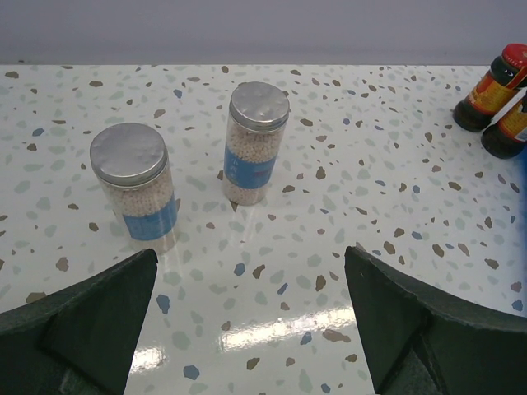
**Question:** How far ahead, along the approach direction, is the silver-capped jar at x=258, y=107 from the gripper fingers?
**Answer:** 7.3 in

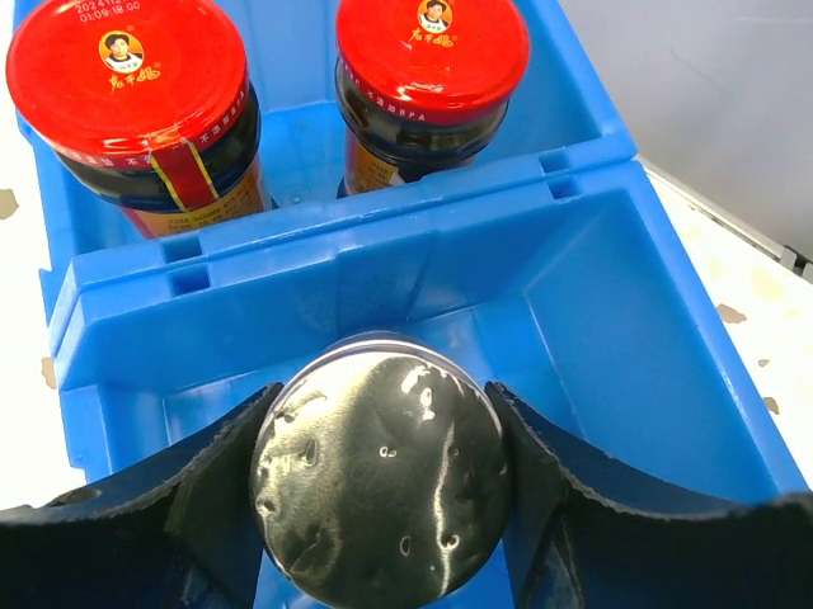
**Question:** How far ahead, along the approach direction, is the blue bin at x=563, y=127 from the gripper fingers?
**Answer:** 4.8 in

